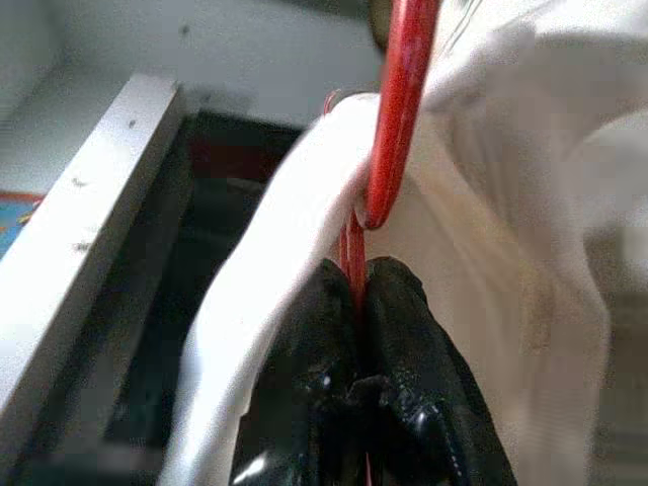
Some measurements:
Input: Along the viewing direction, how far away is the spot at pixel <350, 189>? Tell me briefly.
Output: 7.7 cm, roughly.
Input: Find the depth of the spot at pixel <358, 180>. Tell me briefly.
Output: 7.6 cm or so.
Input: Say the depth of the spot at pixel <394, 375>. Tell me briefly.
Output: The camera is 6.2 cm from the spot at pixel <394, 375>.
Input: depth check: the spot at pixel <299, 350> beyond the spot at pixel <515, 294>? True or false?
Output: false
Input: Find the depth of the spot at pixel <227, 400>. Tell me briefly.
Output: Close to 7.3 cm.
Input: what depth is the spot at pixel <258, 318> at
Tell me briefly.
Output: Somewhere near 7.6 cm.
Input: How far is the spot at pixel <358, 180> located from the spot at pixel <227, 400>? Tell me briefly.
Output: Straight line: 4.6 cm.
